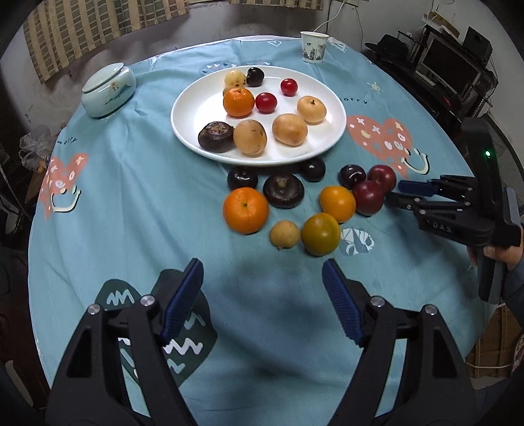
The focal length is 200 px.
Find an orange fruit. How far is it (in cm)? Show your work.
Pixel: (244, 209)
Endpoints: (226, 197), (264, 224)
Size in the image = √((264 − 226)² + (224 − 197)²) = 47 px
Actual size ≈ 4.4 cm
Depth = focal length × actual size ÷ size in the image = 200 × 4.4 ÷ 47 = 18.7 cm
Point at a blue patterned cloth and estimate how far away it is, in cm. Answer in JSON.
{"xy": [131, 204], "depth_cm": 20.9}
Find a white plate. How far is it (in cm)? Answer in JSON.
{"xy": [199, 105], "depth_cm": 28.4}
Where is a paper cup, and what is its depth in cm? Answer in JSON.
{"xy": [313, 42], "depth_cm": 34.9}
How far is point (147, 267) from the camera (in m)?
0.179
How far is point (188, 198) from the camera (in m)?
0.219
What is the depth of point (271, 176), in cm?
21.8
